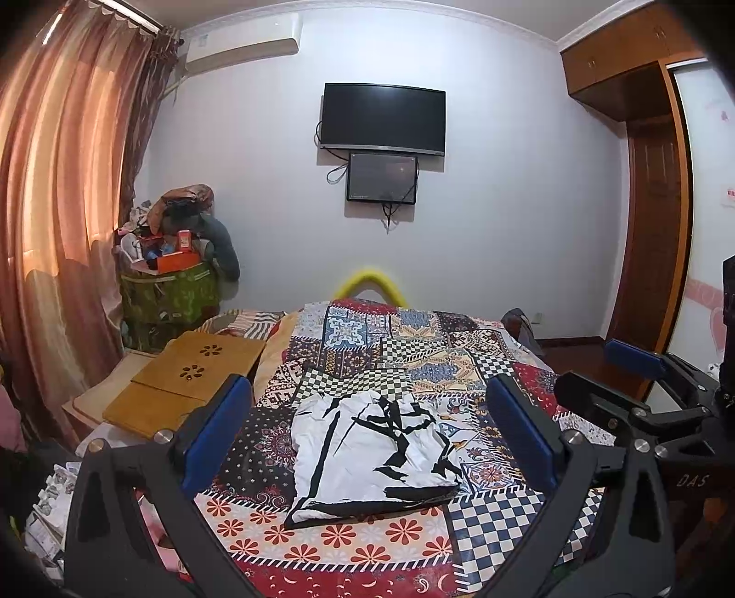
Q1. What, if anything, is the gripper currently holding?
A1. Nothing.

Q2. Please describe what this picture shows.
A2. The picture shows a bedroom in which a black-and-white item of fabric lies on a colourful bed between robotic gripper jaws, with dark screens mounted on the far wall and curtains to the left.

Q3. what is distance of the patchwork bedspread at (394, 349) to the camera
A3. 32.2 inches.

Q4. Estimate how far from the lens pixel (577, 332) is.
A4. 77.2 inches.

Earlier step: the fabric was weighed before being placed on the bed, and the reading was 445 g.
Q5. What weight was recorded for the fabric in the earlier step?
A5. The recorded weight was 445 g.

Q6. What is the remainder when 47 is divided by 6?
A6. The remainder is 5.

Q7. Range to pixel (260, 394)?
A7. 23.1 inches.

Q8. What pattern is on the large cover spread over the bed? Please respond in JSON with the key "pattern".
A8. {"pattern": "patchwork"}

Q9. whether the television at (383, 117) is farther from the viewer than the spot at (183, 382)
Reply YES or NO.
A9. YES.

